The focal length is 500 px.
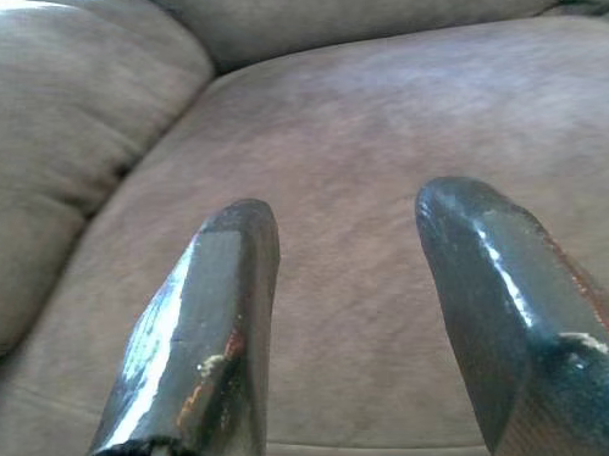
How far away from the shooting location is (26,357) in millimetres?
275

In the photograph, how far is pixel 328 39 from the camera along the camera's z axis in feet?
2.01

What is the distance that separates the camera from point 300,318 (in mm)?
254

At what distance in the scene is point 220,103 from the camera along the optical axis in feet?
1.58

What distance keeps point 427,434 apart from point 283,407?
70 mm

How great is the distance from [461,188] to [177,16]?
62.2 cm

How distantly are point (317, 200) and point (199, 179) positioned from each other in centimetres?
9.7

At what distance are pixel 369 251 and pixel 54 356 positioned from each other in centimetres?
18.5

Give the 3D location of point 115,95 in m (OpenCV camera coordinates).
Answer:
(-0.166, -0.116, 0.427)

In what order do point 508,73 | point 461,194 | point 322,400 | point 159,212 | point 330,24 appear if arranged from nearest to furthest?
point 461,194 < point 322,400 < point 159,212 < point 508,73 < point 330,24

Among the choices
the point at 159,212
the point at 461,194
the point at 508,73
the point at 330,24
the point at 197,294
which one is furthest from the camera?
the point at 330,24

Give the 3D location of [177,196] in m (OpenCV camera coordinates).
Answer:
(-0.088, -0.022, 0.338)

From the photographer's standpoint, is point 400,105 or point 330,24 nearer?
point 400,105

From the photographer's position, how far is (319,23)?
604mm

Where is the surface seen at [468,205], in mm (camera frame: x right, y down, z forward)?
(26, -4, 79)

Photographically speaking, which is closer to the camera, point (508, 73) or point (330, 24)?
point (508, 73)

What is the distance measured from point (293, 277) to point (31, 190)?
6.89 inches

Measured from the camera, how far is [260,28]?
61.3 cm

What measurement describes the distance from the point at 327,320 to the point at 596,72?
286 millimetres

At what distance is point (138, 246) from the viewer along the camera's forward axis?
309mm

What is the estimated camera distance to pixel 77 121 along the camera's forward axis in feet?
1.21

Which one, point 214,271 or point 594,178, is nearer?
point 214,271

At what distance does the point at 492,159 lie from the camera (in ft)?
0.97
